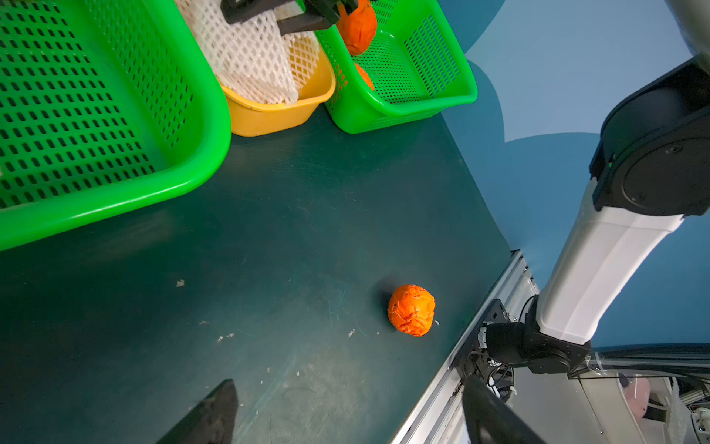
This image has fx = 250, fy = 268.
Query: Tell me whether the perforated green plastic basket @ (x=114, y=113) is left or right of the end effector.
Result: Left
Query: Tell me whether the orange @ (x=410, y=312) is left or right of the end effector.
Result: Right
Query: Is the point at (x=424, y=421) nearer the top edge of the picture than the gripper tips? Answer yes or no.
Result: No
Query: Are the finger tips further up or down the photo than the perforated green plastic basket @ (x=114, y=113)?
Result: Down
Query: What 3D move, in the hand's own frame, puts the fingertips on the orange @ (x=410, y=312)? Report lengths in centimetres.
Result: Right by 7.2 centimetres, down by 12.7 centimetres, forward by 16.9 centimetres
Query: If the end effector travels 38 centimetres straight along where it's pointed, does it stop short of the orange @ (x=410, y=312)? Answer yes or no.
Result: No
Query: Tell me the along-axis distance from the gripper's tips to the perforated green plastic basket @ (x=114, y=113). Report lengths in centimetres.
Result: Approximately 18.1 centimetres
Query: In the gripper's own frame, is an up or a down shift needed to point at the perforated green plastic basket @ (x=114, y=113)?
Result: Up
